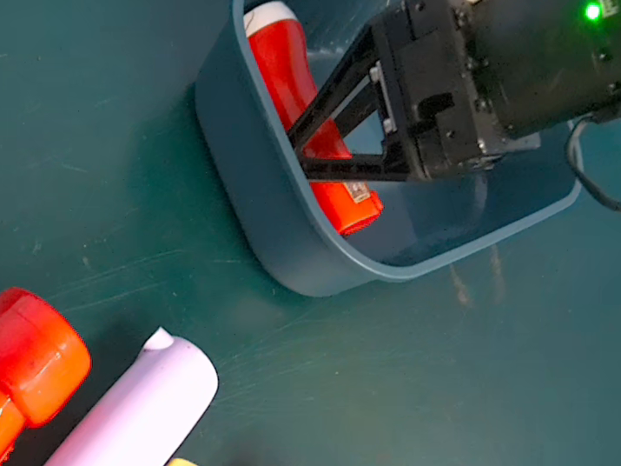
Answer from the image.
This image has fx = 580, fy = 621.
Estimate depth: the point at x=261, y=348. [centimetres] Somewhere near 30.0 cm.
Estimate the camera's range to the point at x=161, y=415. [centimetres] Depth: 21.9 cm.
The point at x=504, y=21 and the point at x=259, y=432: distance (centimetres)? That's roughly 19.4 cm.
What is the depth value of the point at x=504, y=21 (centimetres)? Its depth is about 25.2 cm.
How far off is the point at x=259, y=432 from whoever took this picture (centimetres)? It's about 28.4 cm away.
